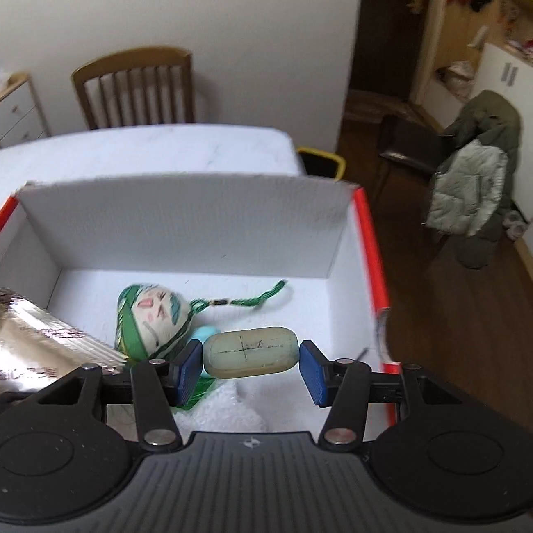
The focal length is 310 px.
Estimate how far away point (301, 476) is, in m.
0.05
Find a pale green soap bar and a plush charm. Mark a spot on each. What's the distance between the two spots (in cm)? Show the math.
Pale green soap bar: pixel (264, 350), depth ≈ 13.8 cm
Plush charm: pixel (154, 317), depth ≈ 20.6 cm
Offset in the image plane ≈ 7.3 cm
Depth offset = 20.6 - 13.8 = 6.8 cm
Distance = √(offset in the image plane² + depth offset²) = √(7.3² + 6.8²) = 10.0 cm
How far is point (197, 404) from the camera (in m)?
0.20
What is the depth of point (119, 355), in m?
0.16
